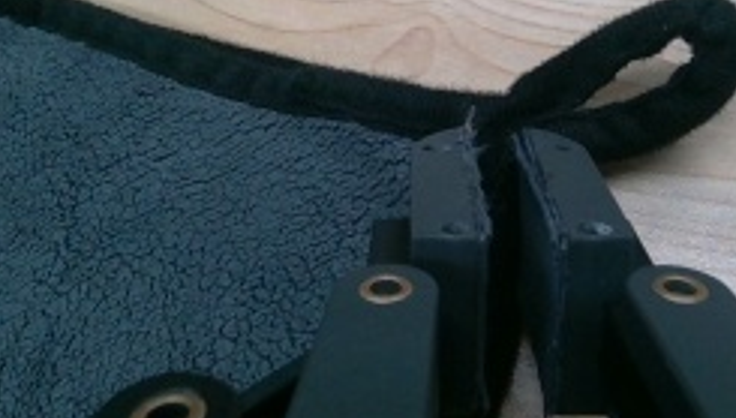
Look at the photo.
Comparing the surface at x=337, y=82 with the surface at x=629, y=326, the object at greater depth is the surface at x=337, y=82.
The distance separating the surface at x=545, y=326 and the surface at x=337, y=82 is roughly 0.06 m.
The estimated depth of the surface at x=124, y=341 from the camera is 0.10 m.
